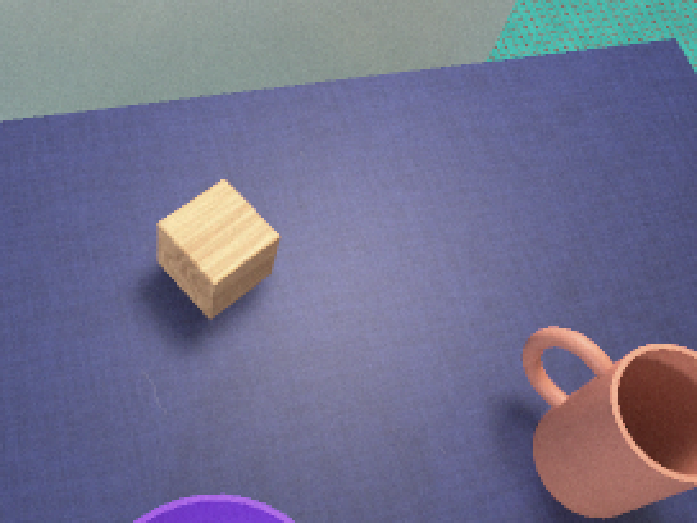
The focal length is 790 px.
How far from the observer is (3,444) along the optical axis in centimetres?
38.6

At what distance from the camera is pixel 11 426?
0.391 meters

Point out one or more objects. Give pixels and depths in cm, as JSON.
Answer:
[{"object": "mug", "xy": [657, 414], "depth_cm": 43.2}, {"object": "block", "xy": [216, 247], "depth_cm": 41.0}]

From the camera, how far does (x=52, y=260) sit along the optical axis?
0.438 meters

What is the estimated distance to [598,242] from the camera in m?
0.519

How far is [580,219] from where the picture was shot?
1.723ft

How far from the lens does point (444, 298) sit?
477mm

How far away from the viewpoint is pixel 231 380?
0.426 meters

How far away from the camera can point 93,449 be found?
1.293ft
